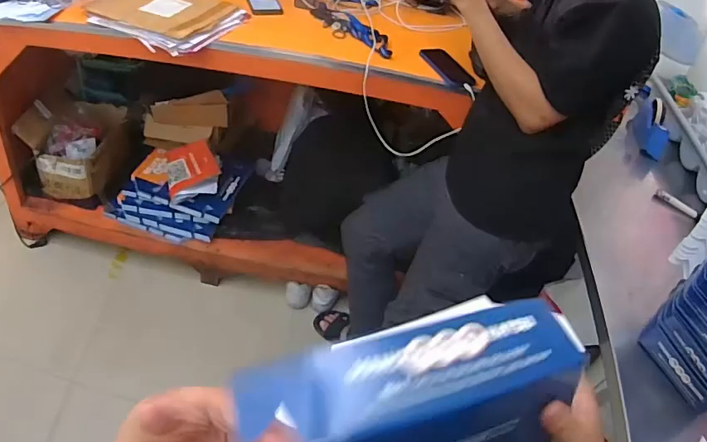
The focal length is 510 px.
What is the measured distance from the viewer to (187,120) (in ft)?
5.681

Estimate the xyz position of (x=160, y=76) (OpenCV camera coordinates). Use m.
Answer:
(-0.724, -0.546, 1.780)

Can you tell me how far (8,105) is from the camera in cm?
133.8

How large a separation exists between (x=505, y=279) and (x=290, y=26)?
76.6 centimetres

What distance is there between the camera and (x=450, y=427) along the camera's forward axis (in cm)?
30.5

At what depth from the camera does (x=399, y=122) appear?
185.2 centimetres

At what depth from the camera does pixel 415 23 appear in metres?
1.258

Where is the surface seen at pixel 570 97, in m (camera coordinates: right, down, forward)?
(0.391, -0.210, 0.830)

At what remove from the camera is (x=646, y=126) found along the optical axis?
1.130m

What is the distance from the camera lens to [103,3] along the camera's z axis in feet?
3.477

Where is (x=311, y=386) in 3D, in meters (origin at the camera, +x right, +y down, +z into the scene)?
(-0.023, 0.100, 0.295)

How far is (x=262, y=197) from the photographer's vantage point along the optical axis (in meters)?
1.877

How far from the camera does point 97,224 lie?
5.178 ft
